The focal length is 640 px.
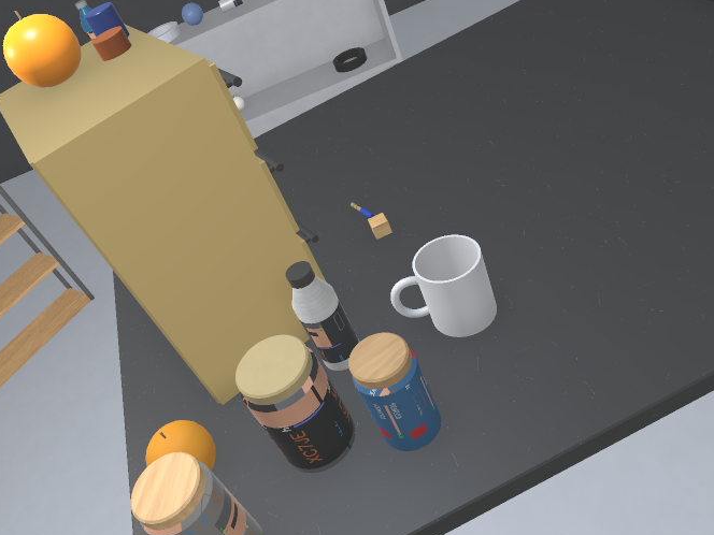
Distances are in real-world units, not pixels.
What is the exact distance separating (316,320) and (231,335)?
115 millimetres

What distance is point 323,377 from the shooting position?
0.63m

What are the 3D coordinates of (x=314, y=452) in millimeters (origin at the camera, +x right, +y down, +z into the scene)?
(-43, 188, 650)

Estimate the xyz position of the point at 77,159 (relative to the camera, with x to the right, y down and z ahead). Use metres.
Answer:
(-0.257, -0.100, 0.580)

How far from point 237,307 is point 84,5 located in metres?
1.37

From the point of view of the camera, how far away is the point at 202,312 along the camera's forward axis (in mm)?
723

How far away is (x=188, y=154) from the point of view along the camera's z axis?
63.7 centimetres

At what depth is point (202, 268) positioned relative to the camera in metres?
0.70

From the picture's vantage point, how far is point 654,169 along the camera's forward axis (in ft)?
2.79

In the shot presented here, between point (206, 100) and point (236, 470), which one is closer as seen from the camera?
point (206, 100)

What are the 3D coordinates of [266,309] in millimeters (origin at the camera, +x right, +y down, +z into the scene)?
(-110, 51, 772)

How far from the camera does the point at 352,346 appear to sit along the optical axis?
76.0 cm

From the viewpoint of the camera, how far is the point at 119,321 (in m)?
1.00

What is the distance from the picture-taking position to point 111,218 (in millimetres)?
620

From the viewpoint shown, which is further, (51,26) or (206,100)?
(51,26)

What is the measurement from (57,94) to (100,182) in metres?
0.17

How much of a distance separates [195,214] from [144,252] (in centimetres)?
6.6

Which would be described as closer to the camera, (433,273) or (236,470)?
(236,470)

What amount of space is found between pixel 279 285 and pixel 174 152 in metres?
0.21

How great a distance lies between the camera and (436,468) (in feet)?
2.10

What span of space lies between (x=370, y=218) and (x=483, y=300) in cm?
26.4
